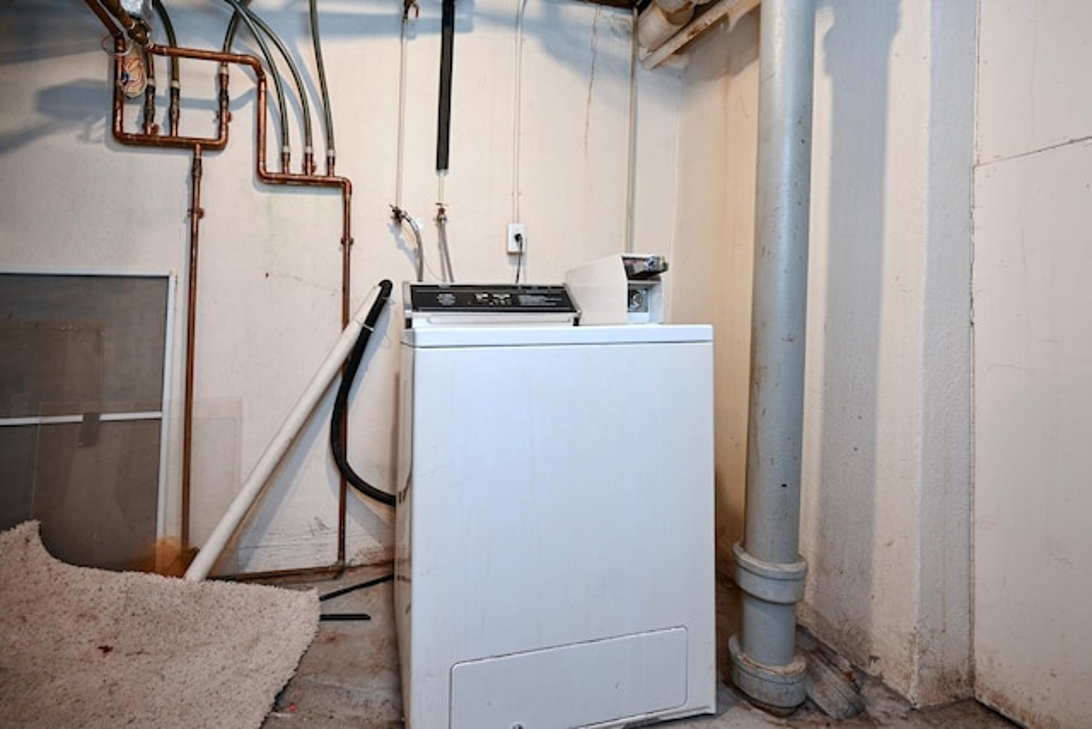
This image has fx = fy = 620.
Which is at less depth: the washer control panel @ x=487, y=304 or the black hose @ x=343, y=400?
The nearer one is the washer control panel.

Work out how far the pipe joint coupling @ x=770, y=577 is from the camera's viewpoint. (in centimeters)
Maybe 132 centimeters.

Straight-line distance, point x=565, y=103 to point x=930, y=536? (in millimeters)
1627 millimeters

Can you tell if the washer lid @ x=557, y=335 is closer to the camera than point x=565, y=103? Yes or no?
Yes

